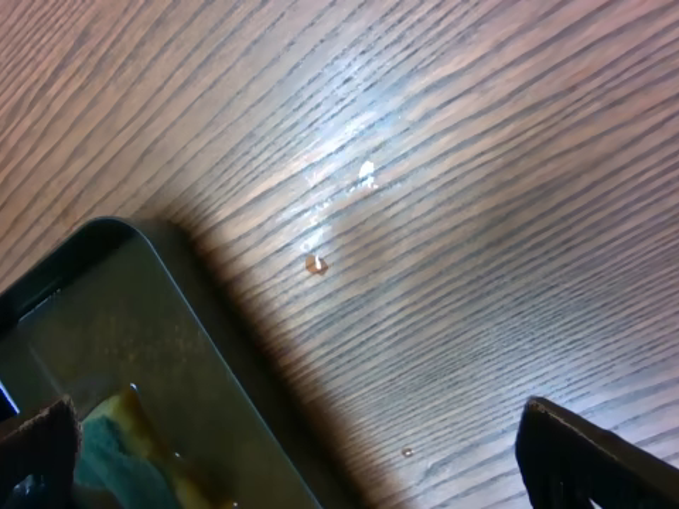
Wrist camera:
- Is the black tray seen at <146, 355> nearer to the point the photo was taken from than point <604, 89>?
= no
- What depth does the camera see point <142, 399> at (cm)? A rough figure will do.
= 26
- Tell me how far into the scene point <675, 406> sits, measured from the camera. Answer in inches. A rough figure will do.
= 8
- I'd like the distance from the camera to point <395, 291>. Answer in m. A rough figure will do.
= 0.22
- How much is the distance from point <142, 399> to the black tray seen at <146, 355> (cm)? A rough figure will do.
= 3
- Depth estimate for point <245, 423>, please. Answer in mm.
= 247
